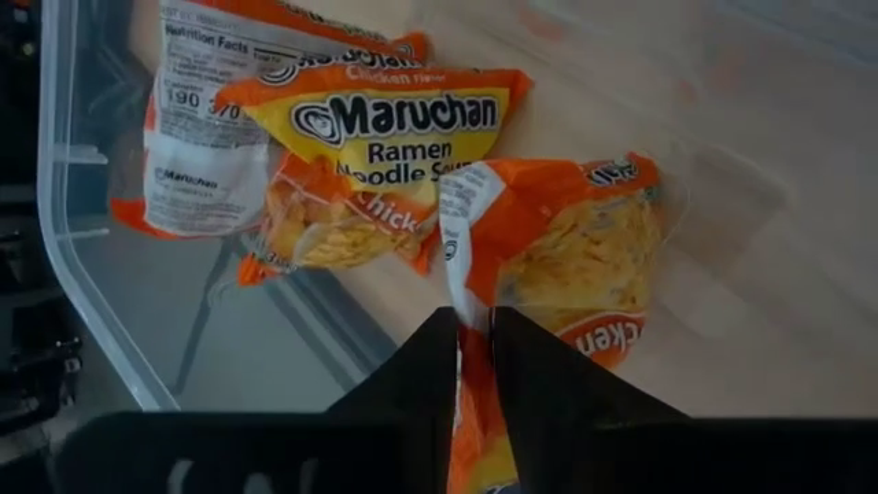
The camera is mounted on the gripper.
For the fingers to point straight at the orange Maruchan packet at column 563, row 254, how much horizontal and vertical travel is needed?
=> Right by 2.2 cm, then up by 1.4 cm
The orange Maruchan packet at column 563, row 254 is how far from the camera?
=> 12.0 cm
